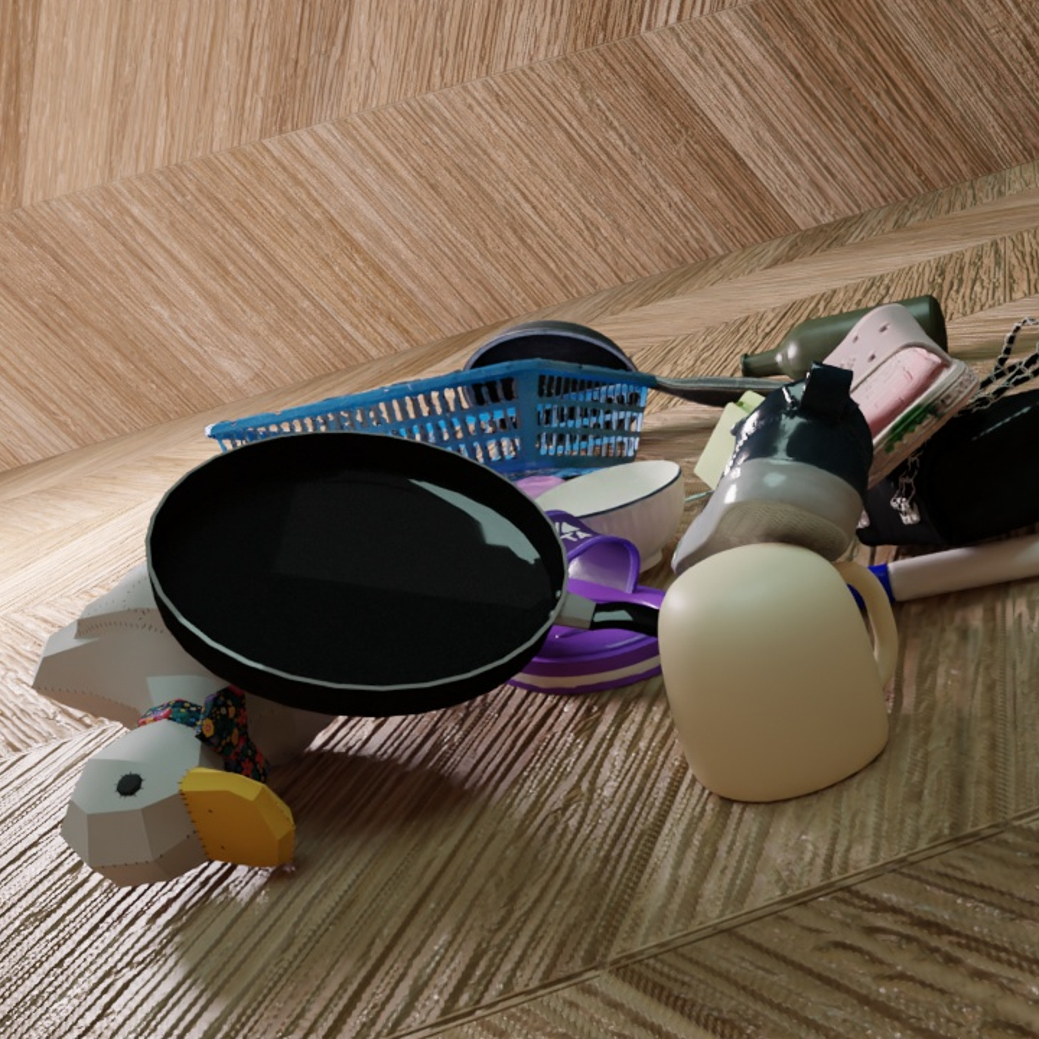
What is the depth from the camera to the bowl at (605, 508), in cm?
96.2
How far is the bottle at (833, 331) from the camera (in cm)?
134.8
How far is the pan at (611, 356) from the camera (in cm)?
133.7
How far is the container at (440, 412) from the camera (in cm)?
124.5
